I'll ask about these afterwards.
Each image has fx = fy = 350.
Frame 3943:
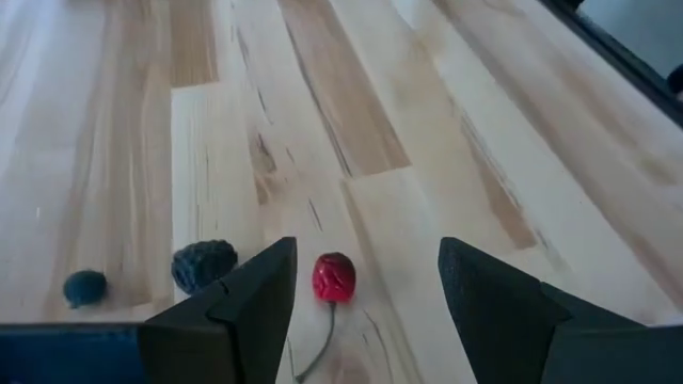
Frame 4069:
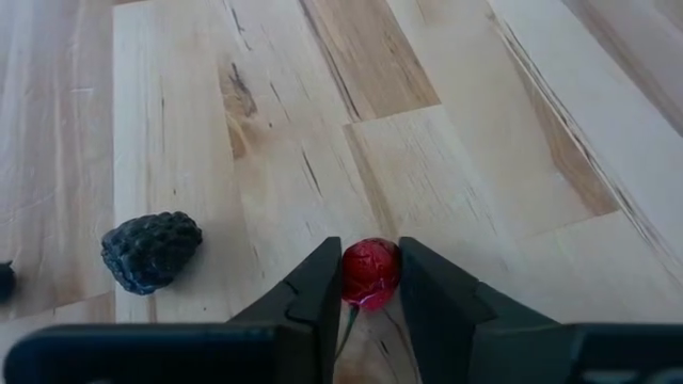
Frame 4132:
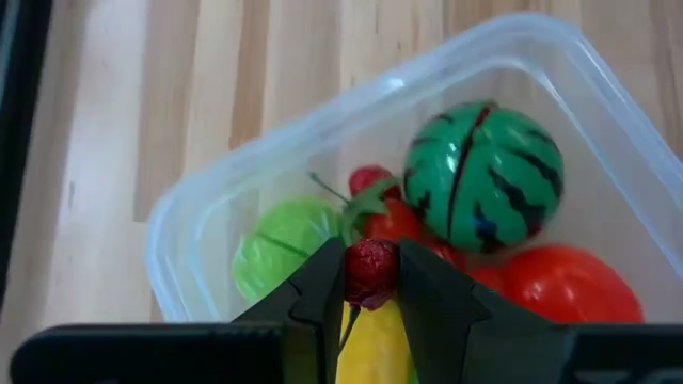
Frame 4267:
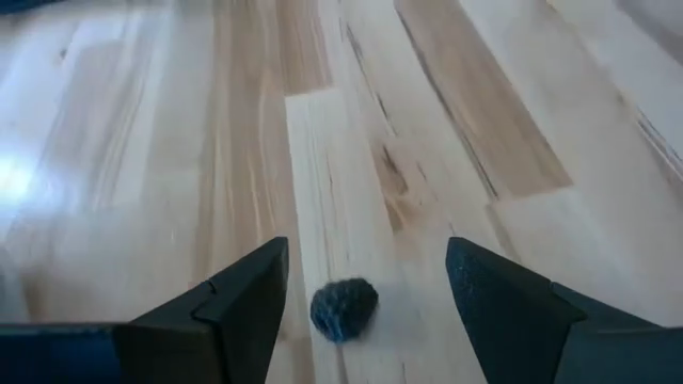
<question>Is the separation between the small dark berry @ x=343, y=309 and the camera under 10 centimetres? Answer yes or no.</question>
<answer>No</answer>
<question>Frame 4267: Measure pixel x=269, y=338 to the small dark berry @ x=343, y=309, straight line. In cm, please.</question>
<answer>Approx. 4.6 centimetres</answer>
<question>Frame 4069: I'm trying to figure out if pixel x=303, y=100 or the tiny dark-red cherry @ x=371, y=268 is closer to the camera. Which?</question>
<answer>The tiny dark-red cherry @ x=371, y=268</answer>
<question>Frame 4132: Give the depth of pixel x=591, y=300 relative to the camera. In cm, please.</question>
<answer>Approx. 12.7 centimetres</answer>
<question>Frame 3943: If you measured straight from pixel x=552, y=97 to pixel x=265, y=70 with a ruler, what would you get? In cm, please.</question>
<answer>Approx. 20.1 centimetres</answer>
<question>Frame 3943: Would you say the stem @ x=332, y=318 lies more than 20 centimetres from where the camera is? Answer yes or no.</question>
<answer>No</answer>
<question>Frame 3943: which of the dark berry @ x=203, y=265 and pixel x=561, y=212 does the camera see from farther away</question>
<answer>Pixel x=561, y=212</answer>
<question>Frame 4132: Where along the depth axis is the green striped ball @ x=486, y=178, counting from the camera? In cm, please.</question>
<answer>Approx. 12.5 centimetres</answer>
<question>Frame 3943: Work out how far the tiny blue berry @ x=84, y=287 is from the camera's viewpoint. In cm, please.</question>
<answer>Approx. 14.5 centimetres</answer>
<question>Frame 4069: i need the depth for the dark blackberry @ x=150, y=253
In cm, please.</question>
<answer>Approx. 9.7 centimetres</answer>
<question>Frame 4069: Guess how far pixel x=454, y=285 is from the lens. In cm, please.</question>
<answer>Approx. 7.3 centimetres</answer>
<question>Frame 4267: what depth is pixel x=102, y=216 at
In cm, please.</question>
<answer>Approx. 19.1 centimetres</answer>
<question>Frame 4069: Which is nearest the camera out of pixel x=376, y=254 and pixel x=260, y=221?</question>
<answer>Pixel x=376, y=254</answer>
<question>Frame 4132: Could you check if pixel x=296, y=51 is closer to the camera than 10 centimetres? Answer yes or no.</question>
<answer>No</answer>
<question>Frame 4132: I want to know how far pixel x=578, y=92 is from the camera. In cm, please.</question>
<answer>Approx. 18.2 centimetres</answer>
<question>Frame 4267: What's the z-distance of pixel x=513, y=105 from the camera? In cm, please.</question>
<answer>Approx. 19.0 centimetres</answer>
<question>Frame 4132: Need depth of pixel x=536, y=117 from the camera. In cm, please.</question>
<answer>Approx. 18.2 centimetres</answer>
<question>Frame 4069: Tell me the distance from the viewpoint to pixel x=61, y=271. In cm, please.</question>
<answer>Approx. 11.2 centimetres</answer>
